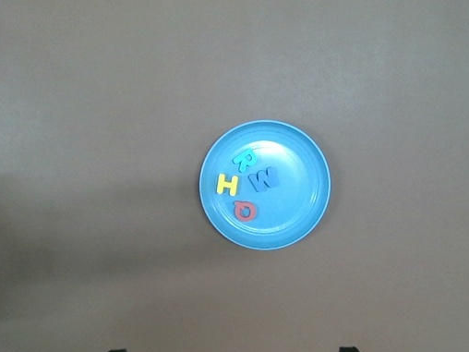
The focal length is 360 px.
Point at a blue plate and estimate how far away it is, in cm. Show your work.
Pixel: (266, 176)
Edge pixels: (199, 184), (330, 184)
Size in pixels = 330 - 199 = 131 px
Actual size ≈ 19.6 cm
Distance = focal length × actual size / size in pixels = 360 × 19.6 / 131 = 53.9 cm
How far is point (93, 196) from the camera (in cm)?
56.1
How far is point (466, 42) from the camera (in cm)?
51.5
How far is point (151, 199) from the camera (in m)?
0.564
